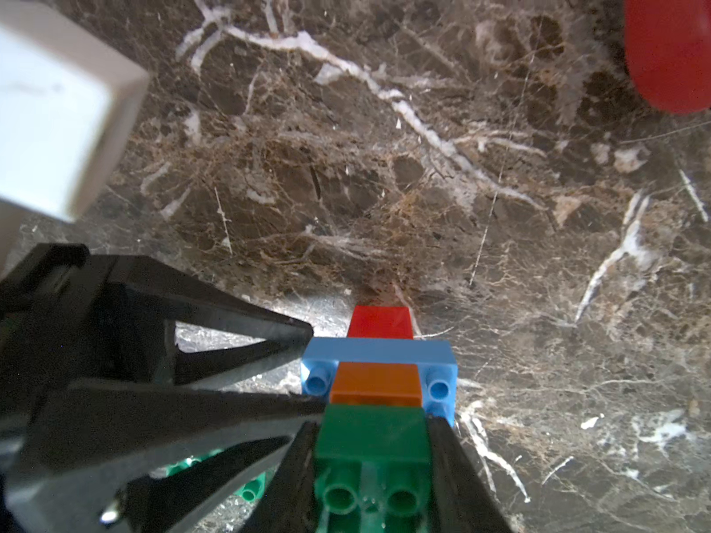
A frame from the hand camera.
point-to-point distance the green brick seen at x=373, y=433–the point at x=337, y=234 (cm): 10
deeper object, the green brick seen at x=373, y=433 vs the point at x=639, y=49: point at x=639, y=49
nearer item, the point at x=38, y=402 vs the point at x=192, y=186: point at x=38, y=402
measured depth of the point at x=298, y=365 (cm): 19
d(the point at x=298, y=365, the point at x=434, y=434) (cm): 12
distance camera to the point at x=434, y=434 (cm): 8
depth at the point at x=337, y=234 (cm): 17
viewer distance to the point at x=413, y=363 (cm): 12
